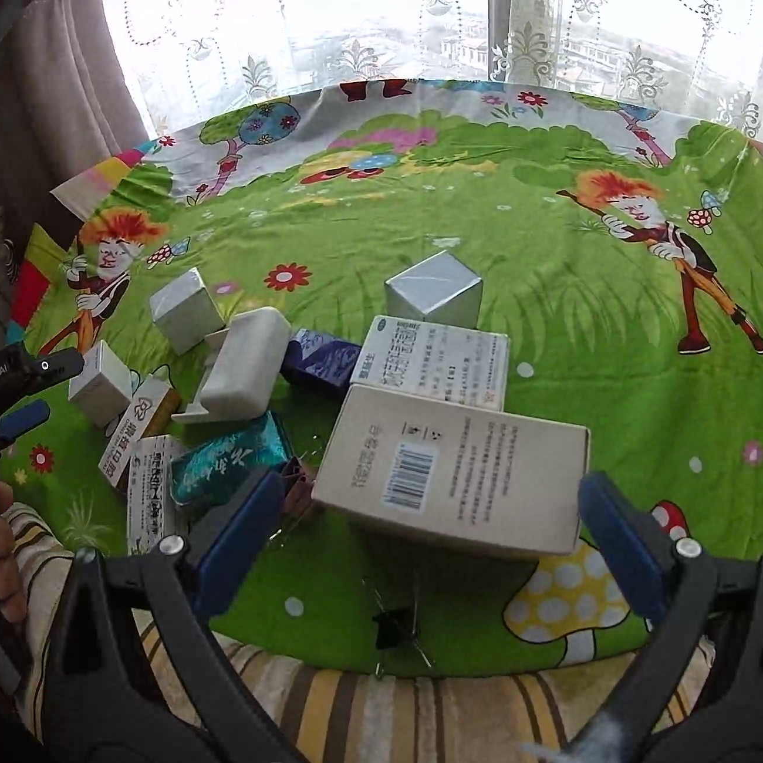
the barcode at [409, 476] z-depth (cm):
12.4
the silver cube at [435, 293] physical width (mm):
51
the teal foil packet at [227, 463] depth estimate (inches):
6.0
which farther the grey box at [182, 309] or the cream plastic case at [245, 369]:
grey box
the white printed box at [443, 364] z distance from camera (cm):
16.2
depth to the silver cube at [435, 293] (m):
0.185
